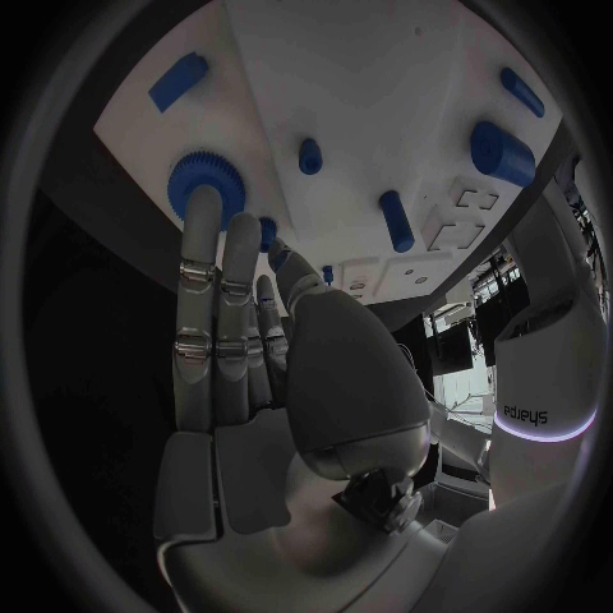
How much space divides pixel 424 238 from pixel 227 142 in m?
0.20

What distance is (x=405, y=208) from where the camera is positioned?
4.88 inches

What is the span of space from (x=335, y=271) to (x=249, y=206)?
14.1cm

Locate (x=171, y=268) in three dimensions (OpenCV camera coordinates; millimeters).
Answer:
(-185, -43, 198)

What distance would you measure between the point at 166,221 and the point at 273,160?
12.8 centimetres

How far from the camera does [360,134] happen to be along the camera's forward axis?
7.8cm

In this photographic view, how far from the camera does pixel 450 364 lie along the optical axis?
4.135ft

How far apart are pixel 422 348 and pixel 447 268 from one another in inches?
62.42

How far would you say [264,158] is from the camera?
10.0 cm

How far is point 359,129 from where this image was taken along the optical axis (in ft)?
0.25

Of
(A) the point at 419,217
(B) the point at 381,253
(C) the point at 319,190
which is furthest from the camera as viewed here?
(B) the point at 381,253

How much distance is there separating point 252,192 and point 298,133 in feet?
0.19

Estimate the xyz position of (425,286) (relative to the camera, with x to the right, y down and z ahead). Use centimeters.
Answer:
(24.8, -3.2, 29.4)

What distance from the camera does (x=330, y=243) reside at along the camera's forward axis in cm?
18.5

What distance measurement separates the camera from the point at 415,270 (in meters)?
0.23

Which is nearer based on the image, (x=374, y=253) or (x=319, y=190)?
(x=319, y=190)

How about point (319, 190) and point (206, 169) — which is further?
point (319, 190)

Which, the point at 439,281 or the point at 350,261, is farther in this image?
the point at 439,281

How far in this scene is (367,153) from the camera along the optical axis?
0.288 feet

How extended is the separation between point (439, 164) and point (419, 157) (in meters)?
0.04

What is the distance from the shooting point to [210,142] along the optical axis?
0.269 ft

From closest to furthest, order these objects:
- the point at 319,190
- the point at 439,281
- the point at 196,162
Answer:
the point at 196,162, the point at 319,190, the point at 439,281

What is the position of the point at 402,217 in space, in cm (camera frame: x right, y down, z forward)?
(7.1, -5.1, 10.4)
